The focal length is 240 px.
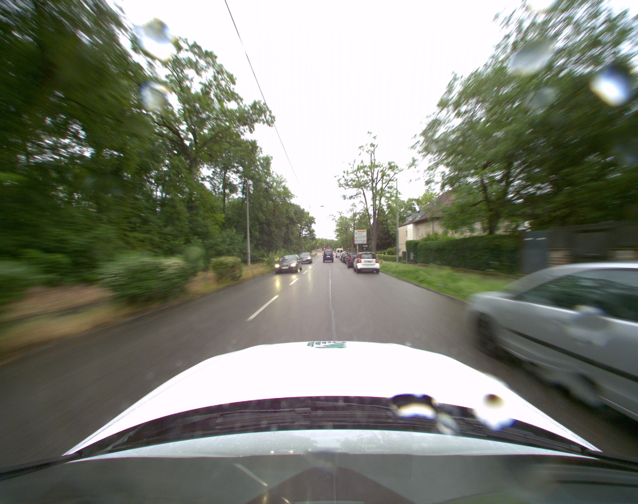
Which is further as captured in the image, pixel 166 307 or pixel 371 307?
pixel 166 307

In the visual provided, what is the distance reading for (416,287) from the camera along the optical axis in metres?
10.1

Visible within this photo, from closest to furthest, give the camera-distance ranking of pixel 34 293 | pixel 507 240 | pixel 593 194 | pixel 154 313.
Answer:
1. pixel 34 293
2. pixel 154 313
3. pixel 593 194
4. pixel 507 240

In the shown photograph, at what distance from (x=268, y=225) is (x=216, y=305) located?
3498 cm

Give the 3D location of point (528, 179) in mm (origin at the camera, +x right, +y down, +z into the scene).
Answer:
(8983, -3067, 10465)

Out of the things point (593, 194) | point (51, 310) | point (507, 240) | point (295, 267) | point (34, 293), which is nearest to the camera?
point (34, 293)

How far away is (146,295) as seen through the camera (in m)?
6.69

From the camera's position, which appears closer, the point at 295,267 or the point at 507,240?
the point at 507,240

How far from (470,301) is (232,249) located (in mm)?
25840

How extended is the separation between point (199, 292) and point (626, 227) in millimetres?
13977

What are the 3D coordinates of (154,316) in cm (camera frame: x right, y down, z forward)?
(-505, 193, 713)

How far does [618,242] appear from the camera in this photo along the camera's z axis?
6.97 metres

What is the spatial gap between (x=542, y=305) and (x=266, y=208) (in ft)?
136

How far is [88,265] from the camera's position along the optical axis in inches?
445

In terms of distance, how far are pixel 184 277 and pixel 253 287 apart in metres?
3.22

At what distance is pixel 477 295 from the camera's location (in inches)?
150

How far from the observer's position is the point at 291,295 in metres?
8.45

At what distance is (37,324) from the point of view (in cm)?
443

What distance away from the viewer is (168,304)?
7695 millimetres

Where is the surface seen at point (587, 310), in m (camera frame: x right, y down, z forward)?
(2.44, 0.55, 2.21)

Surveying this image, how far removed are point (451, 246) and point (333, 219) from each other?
4380cm

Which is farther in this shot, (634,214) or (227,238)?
(227,238)

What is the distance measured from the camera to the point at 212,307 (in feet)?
23.3
